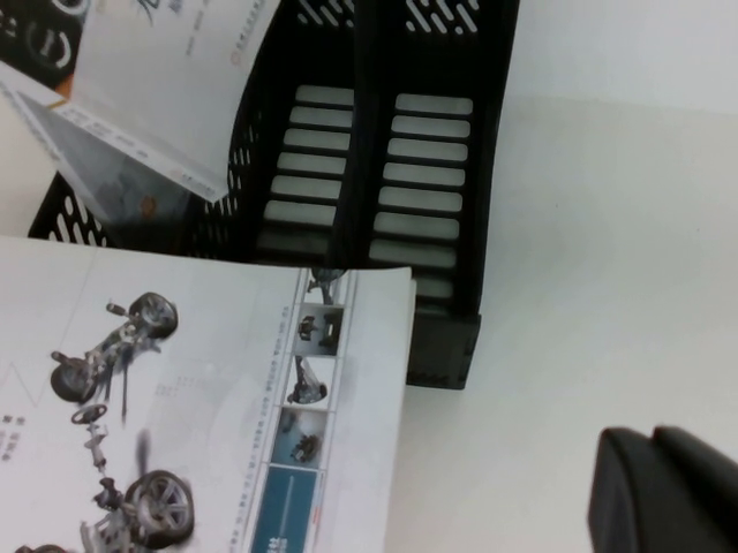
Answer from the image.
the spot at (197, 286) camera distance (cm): 34.3
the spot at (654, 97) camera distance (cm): 55.4
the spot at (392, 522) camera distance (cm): 40.3
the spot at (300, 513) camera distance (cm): 28.7
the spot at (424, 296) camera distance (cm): 47.4
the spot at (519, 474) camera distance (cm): 41.4
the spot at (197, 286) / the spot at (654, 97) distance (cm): 40.3
